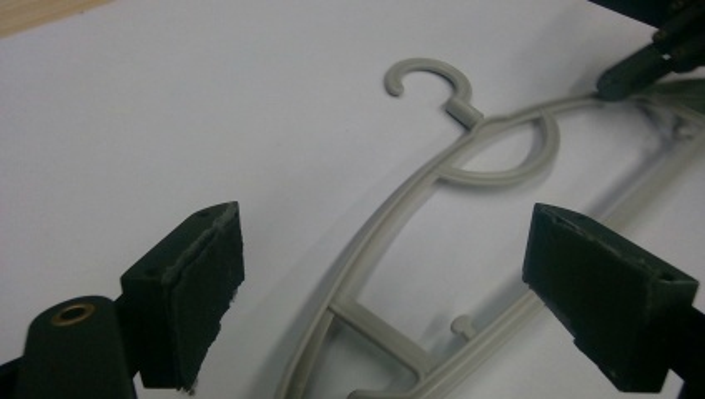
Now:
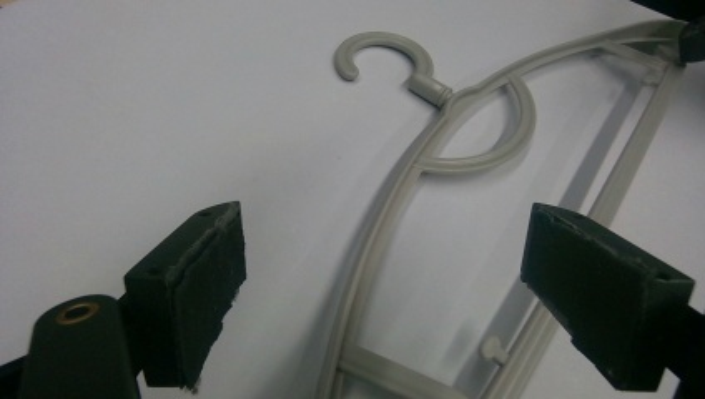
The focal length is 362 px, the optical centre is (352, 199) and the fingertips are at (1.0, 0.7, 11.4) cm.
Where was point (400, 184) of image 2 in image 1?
[414, 185]
